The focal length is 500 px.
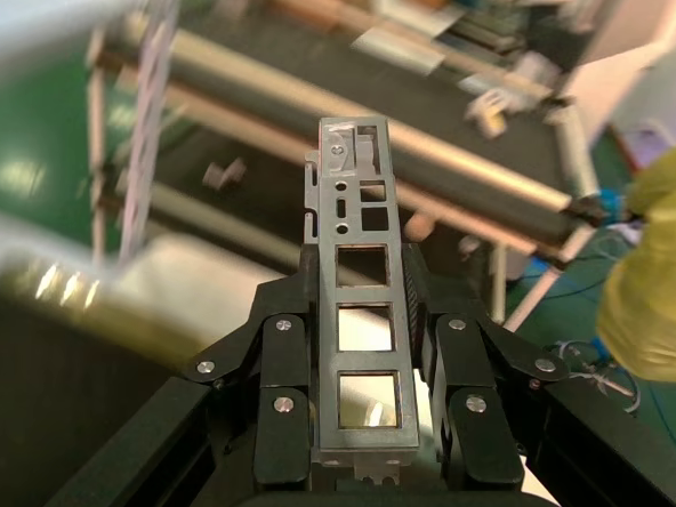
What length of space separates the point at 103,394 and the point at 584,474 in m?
0.42

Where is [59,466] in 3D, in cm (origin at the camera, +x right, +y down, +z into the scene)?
(-21.3, 16.3, 37.2)

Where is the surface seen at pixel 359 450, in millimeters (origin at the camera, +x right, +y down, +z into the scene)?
(6, 54, 135)

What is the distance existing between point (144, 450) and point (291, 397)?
2.8 centimetres

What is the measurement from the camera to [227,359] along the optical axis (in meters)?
0.11

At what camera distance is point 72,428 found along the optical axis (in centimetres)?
39.3

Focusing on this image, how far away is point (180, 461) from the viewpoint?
0.10m

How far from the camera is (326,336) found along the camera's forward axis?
15.2 cm

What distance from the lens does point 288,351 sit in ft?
0.37

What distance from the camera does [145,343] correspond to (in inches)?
18.28

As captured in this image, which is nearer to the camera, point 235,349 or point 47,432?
point 235,349

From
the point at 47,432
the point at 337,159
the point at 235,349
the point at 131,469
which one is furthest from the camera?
the point at 47,432

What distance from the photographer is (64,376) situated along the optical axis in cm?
41.9

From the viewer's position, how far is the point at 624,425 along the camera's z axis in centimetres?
9.1

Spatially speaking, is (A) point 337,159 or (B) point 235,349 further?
(A) point 337,159

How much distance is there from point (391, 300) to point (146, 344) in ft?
1.22

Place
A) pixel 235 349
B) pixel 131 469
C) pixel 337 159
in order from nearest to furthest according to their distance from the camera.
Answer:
pixel 131 469
pixel 235 349
pixel 337 159

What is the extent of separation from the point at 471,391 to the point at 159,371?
40.8 cm

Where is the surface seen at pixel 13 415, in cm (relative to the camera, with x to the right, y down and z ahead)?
(-25.8, 12.8, 38.6)

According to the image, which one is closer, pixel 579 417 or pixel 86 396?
pixel 579 417

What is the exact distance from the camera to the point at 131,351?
0.46m

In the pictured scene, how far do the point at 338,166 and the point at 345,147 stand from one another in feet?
0.04

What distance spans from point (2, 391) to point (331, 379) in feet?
1.24
